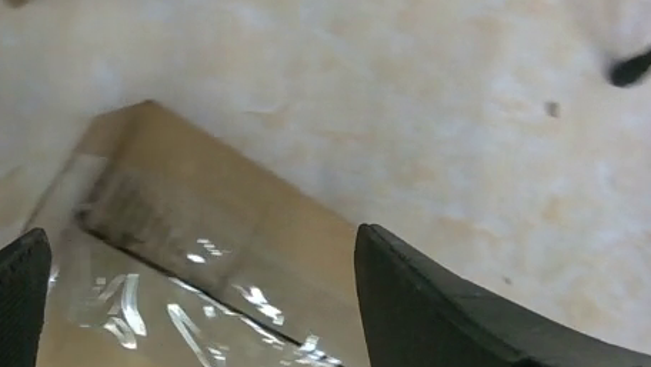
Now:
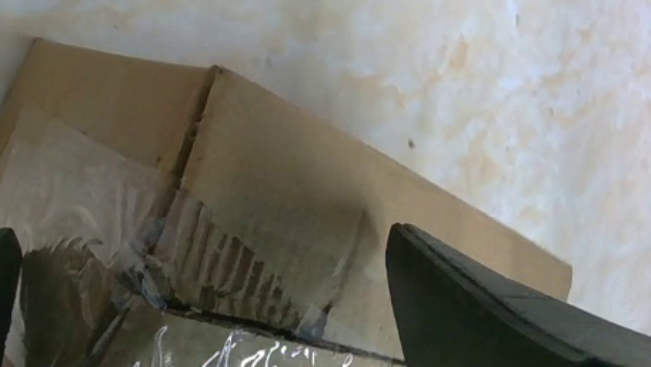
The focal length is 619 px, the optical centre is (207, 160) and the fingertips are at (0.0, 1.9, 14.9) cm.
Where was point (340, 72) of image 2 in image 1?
[437, 216]
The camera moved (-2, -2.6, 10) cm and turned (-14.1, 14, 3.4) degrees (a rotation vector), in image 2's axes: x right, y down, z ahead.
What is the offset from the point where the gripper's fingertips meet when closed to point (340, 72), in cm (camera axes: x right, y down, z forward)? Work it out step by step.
In image 1: (437, 216)
Lens distortion: small
Corrected for the turn = (437, 216) rotated by (14.1, -14, -3.4) degrees = (275, 54)
Parallax in x = 275 - 340 = -65 px
Pixels from centre = 275 - 207 = 68 px
Depth = (focal length · move right - pixels from centre · move ahead) / parallax = (619 · (-2) - 68 · 10) / (-65) = (-1238 - 680) / (-65) = -1918 / (-65) = 29.5 cm
Right of the camera = (x - centre x) · depth / focal length = (340 - 207) · 29.5 / 619 = 6.3 cm
Down from the camera = (y - centre y) · depth / focal length = (72 - 160) · 29.5 / 619 = -4.2 cm
Offset = (right, down, depth) - fingertips = (6.3, -4.2, 29.5) - (0.0, 1.9, 14.9) = (6.3, -6.1, 14.6) cm
Between the fingers? no
